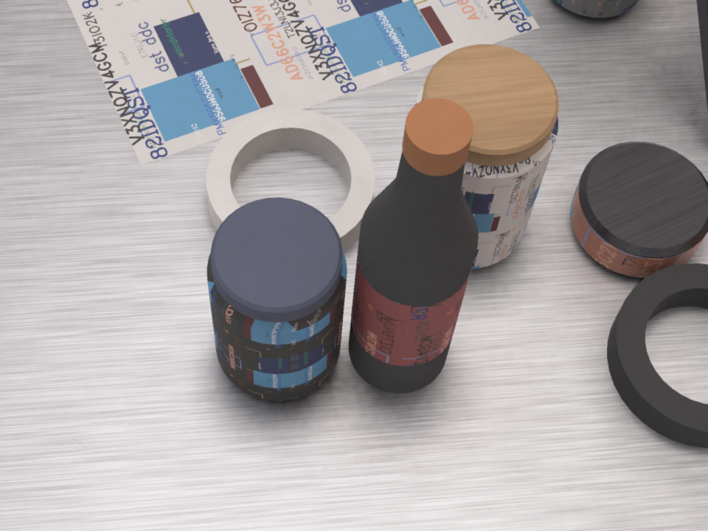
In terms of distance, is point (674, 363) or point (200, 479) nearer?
point (200, 479)

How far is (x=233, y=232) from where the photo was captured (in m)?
0.632

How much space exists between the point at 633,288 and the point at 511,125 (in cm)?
14.4

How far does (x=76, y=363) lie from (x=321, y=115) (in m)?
0.221

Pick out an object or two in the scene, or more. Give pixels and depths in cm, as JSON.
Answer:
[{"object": "can", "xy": [640, 209], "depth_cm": 74.9}, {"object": "bottle", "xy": [415, 255], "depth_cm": 58.7}]

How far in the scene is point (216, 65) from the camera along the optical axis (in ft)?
2.722

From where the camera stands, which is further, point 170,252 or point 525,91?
point 170,252

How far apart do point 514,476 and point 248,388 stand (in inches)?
6.34

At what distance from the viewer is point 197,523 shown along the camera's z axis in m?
0.677

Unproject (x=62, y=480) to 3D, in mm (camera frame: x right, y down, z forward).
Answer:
(-164, 121, 685)

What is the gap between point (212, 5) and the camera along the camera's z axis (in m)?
0.855

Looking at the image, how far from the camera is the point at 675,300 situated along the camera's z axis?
2.450 ft

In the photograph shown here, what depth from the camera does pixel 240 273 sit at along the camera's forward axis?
0.621m

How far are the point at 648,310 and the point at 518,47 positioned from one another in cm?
22.6

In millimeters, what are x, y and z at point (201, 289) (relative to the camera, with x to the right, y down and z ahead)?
(-94, 15, 747)

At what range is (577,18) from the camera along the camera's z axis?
865 mm

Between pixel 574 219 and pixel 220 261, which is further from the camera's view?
pixel 574 219

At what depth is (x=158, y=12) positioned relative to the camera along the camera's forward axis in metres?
0.849
